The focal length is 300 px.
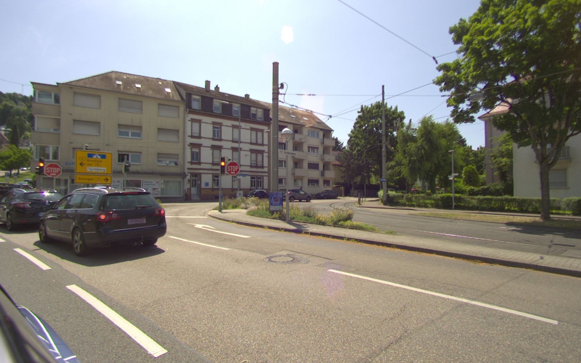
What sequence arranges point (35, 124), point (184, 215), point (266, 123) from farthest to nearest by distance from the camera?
point (266, 123)
point (35, 124)
point (184, 215)

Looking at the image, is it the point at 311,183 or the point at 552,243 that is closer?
the point at 552,243

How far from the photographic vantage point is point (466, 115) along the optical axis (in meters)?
16.6

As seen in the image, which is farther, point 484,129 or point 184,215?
point 484,129

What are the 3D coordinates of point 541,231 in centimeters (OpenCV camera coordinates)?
(993, 192, 1217)

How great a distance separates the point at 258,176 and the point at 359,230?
3574 centimetres

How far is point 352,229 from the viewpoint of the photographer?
33.8ft

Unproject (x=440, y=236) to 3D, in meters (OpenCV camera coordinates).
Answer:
(5.11, 1.81, 10.38)

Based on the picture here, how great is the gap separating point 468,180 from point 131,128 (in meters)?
45.5

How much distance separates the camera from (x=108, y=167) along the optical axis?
16563 millimetres

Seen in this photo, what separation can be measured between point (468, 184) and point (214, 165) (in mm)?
35853

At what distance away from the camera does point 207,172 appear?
131 feet

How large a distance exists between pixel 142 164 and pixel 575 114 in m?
37.4

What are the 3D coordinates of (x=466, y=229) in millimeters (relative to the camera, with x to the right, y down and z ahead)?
(7227, 1912, 12578)

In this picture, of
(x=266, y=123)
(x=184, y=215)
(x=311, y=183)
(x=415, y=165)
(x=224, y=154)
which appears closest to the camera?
(x=184, y=215)

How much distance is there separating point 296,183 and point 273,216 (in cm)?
3639

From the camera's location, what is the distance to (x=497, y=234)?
429 inches

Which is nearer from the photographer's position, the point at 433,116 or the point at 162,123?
the point at 433,116

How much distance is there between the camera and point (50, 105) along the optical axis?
3186cm

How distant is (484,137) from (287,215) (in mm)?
39121

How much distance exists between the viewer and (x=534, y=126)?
15149mm

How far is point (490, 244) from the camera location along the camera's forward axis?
8770 millimetres

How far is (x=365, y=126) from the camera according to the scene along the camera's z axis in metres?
44.3
